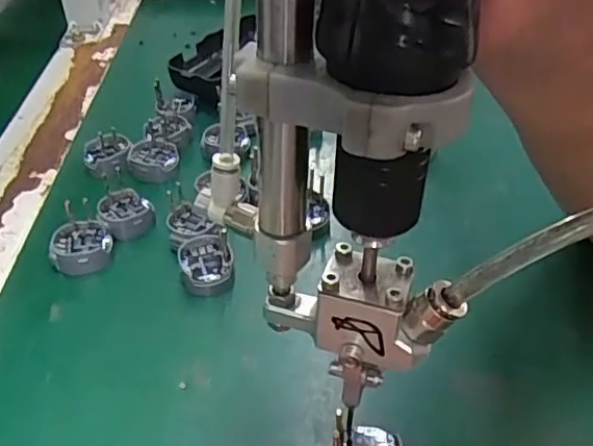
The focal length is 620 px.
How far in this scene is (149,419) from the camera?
0.237 metres

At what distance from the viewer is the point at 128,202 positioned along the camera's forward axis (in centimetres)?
32.3

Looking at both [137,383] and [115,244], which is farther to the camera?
[115,244]

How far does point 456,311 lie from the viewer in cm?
16.5

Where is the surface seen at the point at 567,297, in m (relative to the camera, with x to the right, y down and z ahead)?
(0.121, 0.033, 0.275)

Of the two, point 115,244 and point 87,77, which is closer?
point 115,244

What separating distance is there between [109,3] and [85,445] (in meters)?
0.456

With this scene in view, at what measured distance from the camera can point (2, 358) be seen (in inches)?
9.93

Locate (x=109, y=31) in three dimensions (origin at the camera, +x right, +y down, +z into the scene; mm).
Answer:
(-160, -164, 528)

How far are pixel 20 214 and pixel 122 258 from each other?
2.83 inches

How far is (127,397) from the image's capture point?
0.792ft

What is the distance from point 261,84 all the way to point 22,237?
0.756 ft

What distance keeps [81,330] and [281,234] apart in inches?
5.54

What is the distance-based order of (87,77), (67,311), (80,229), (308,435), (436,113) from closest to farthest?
(436,113) → (308,435) → (67,311) → (80,229) → (87,77)

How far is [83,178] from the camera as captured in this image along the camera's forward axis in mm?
358

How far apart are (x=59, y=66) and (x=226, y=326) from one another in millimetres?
315

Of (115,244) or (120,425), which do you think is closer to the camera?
(120,425)

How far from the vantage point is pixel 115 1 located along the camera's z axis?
1.900ft

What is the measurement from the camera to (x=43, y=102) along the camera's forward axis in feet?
1.420

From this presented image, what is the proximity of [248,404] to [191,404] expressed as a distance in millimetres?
22

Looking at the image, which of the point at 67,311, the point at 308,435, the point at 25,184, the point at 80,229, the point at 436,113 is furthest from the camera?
the point at 25,184

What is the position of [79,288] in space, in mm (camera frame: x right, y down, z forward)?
(-103, 31, 291)

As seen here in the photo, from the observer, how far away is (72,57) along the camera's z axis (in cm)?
48.7
